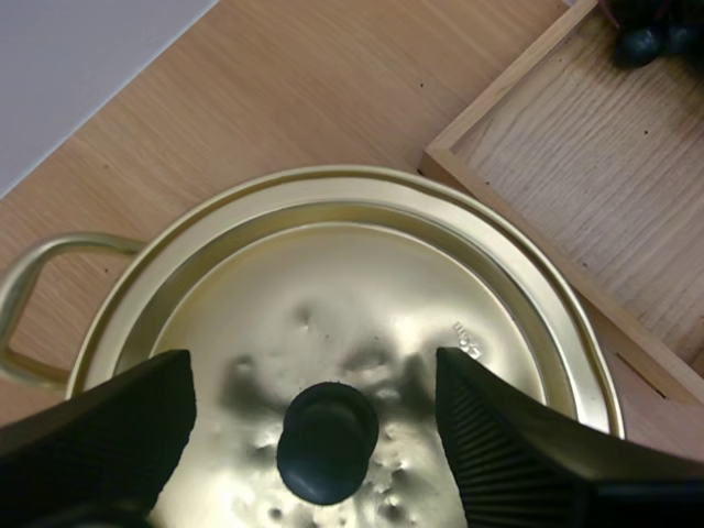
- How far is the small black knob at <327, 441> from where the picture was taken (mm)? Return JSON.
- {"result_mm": 103}
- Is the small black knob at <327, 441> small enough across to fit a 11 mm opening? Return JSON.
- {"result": false}
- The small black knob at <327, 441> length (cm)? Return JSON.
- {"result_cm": 3.3}
